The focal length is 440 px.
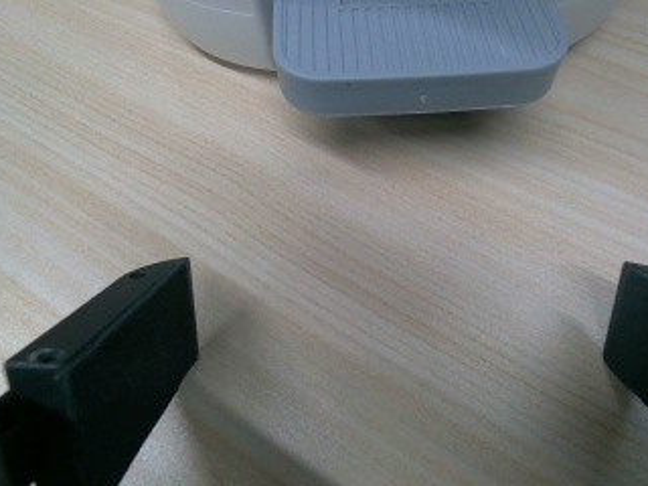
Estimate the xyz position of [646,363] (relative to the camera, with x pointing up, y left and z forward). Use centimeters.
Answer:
(-2.0, -5.5, 7.0)

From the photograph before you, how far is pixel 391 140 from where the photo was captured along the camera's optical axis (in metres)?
0.125

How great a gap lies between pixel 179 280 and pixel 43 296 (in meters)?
0.052

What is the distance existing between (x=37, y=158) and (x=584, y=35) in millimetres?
170

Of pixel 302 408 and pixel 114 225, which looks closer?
pixel 302 408

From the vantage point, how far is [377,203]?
0.116 meters

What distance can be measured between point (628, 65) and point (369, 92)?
97 mm

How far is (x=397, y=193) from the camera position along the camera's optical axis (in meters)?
0.116

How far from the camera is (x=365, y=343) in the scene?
0.099 metres

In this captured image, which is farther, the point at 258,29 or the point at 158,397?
the point at 258,29

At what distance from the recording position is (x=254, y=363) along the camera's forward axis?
99 mm

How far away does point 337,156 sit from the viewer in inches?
4.85

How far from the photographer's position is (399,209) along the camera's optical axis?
0.114 m

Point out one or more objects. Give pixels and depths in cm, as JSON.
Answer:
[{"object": "grey foot pedal", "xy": [420, 53], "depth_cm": 9.5}]

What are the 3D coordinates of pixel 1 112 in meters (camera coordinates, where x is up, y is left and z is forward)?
(0.039, 0.096, 0.138)

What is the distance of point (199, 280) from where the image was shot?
0.359 ft

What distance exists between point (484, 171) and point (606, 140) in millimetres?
38

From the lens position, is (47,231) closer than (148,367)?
No
